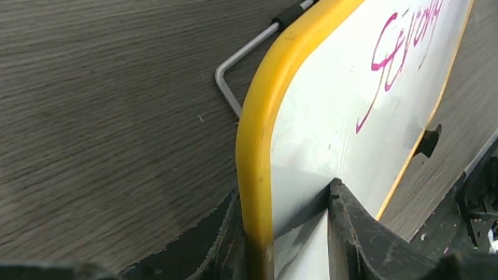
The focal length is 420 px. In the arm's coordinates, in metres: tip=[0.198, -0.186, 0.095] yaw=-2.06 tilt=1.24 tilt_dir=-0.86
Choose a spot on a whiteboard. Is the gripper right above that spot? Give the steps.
Whiteboard: pixel (344, 96)
Where the gripper would land: (164, 201)
Offset right in the image ~ -0.017 m, ignoring height (the point only appears right of the landing spot because of the viewpoint)
Offset up in the image ~ 0.023 m
Image right, in the arm's axes = (cos(yaw), sin(yaw)) = (cos(-2.06), sin(-2.06)) = (-0.470, -0.883)
Image up, in the arm's axes = (-sin(yaw), cos(yaw)) = (0.883, -0.470)
Move = offset right * image right + offset up * image up = -0.017 * (-0.470, -0.883) + 0.023 * (0.883, -0.470) = (0.028, 0.004) m
Target = tip + move = (0.198, -0.186) + (0.028, 0.004) = (0.226, -0.182) m
Length of the move = sqrt(0.028**2 + 0.004**2) = 0.028 m
Lined up (within 0.02 m)? 0.028 >= 0.02, so no
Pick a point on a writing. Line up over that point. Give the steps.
Writing: pixel (409, 28)
Where the gripper would land: (164, 201)
Offset right in the image ~ 0.030 m
Offset up in the image ~ 0.060 m
Image right, in the arm's axes = (cos(yaw), sin(yaw)) = (cos(-2.06), sin(-2.06)) = (-0.470, -0.883)
Image up, in the arm's axes = (-sin(yaw), cos(yaw)) = (0.883, -0.470)
Move = offset right * image right + offset up * image up = 0.030 * (-0.470, -0.883) + 0.060 * (0.883, -0.470) = (0.039, -0.055) m
Target = tip + move = (0.198, -0.186) + (0.039, -0.055) = (0.237, -0.241) m
Length of the move = sqrt(0.039**2 + (-0.055)**2) = 0.067 m
Lined up to begin with (within 0.02 m)? 0.067 >= 0.02, so no
